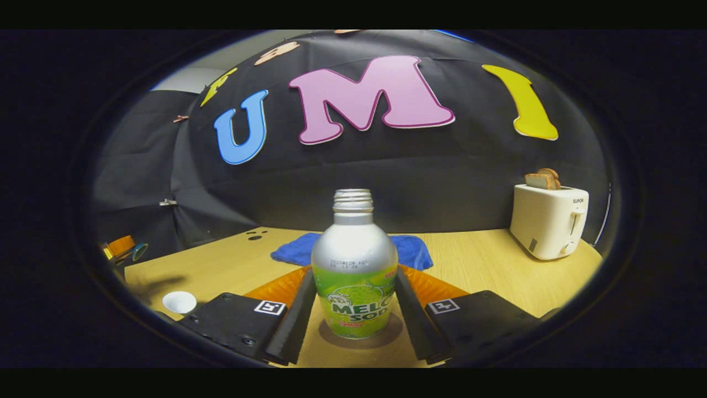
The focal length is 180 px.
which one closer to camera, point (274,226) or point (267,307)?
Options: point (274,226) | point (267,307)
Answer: point (267,307)
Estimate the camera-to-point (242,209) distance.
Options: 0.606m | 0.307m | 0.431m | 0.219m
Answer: 0.606m
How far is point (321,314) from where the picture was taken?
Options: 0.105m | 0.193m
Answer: 0.193m
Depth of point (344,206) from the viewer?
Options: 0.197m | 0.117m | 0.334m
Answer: 0.117m
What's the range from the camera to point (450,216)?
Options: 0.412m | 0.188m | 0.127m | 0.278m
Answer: 0.412m
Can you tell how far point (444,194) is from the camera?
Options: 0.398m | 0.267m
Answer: 0.398m
